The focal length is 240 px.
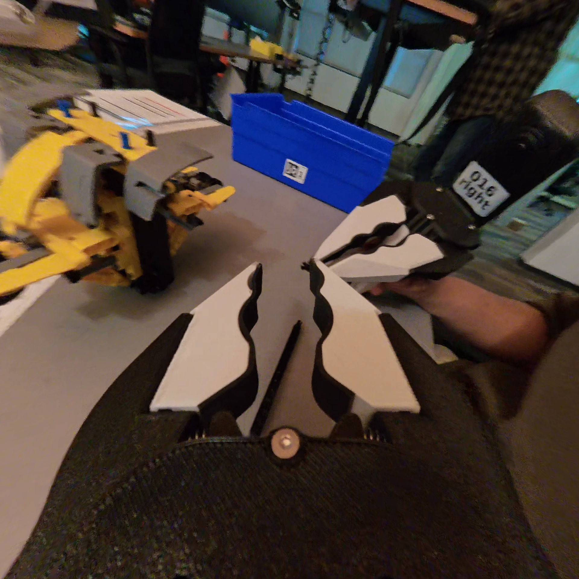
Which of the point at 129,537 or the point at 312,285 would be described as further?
the point at 312,285

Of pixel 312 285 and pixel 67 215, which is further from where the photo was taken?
pixel 67 215

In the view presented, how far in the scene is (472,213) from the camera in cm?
21.3

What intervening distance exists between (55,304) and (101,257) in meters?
0.063

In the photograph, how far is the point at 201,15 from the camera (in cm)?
160.0

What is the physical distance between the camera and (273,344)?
0.221 metres

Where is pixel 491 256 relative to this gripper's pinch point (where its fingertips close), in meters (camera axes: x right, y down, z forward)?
(2.034, -0.314, 2.287)

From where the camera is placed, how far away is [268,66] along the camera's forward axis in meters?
4.060

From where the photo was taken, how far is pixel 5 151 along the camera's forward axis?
14.0cm

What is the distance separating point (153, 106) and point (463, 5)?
4.662ft

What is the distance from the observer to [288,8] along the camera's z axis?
295.1cm

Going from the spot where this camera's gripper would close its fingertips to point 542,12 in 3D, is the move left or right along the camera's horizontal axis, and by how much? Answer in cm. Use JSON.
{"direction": "right", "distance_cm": 122.1}

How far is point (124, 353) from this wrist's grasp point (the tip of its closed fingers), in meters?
0.140

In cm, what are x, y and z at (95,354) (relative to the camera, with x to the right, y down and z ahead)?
(-14.0, 4.7, 17.6)

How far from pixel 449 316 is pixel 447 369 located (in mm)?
63

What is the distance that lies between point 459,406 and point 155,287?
22.1 cm

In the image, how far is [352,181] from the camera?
416 millimetres

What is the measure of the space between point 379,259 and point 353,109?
5.527 feet

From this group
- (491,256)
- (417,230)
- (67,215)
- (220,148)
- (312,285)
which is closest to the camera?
(312,285)

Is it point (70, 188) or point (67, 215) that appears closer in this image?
point (70, 188)

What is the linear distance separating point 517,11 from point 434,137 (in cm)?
61.4

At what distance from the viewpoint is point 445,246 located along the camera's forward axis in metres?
0.193

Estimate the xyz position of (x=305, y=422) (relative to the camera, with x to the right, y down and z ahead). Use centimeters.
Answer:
(1.2, 10.0, 18.3)

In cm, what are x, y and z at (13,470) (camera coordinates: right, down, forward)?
(-14.4, 9.5, 12.7)

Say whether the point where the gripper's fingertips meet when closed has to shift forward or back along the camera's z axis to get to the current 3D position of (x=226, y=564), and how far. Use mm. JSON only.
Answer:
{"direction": "back", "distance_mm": 115}

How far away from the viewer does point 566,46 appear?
3.421 m

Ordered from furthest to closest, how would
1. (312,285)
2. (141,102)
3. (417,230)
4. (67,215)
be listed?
(141,102), (417,230), (67,215), (312,285)
